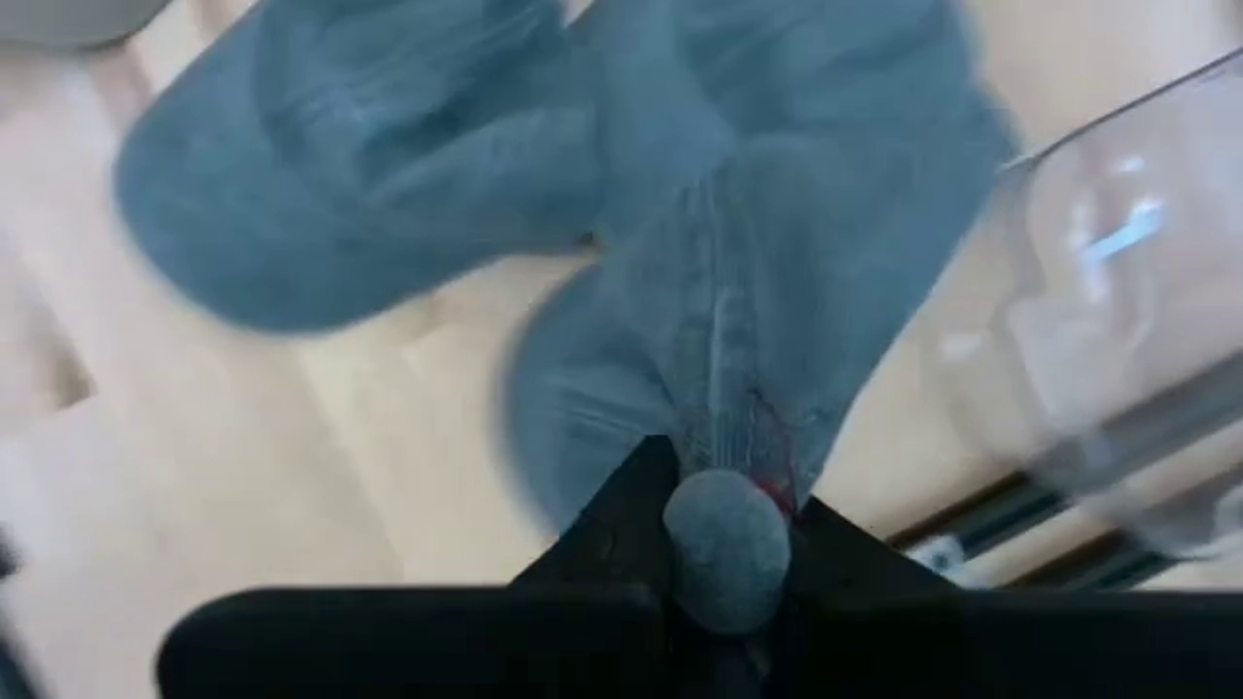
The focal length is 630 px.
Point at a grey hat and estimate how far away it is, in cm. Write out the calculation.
Location: (360, 156)
Endpoints: (119, 165), (595, 165)
Size in the image = 595 - 119 = 476 px
True size ≈ 22.2 cm
Distance from the camera = focal length * true size / size in the image = 630 * 22.2 / 476 = 29.4 cm
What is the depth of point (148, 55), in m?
0.293
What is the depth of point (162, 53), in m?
0.294
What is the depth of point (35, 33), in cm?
28.3
